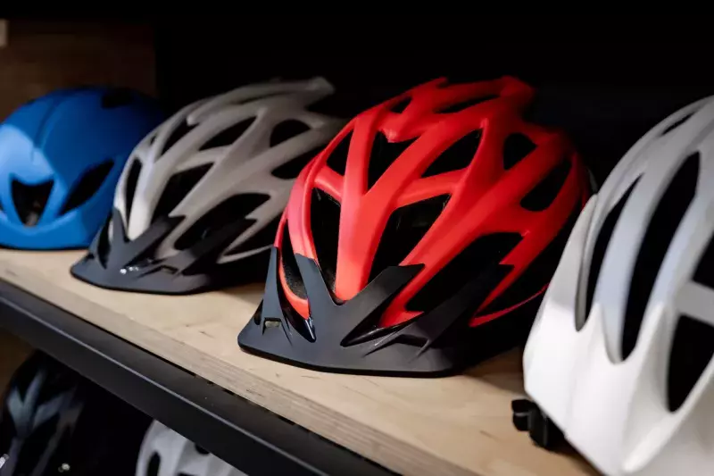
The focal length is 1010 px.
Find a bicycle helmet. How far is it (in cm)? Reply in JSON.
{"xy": [420, 235], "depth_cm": 66.6}
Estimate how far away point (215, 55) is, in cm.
111.0
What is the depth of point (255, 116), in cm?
85.5
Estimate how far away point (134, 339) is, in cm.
70.3
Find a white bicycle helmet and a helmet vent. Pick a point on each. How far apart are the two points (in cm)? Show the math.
White bicycle helmet: at (208, 190), depth: about 81.6 cm
Helmet vent: at (658, 246), depth: about 55.8 cm
Offset in the image plane: about 29.1 cm
Depth offset = 81.6 - 55.8 = 25.8 cm
Straight-line distance = sqrt(offset in the image plane^2 + depth offset^2) = sqrt(29.1^2 + 25.8^2) = 38.9 cm
